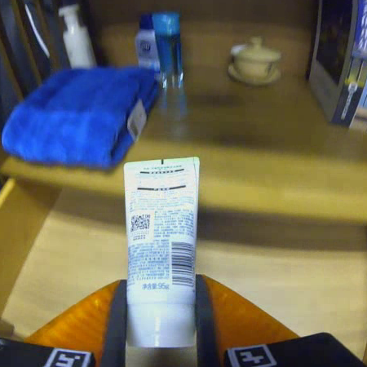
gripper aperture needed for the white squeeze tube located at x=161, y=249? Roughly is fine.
4 cm.

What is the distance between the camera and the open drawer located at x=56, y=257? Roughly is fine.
32 cm.

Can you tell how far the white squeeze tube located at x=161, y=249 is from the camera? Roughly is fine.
13 cm.

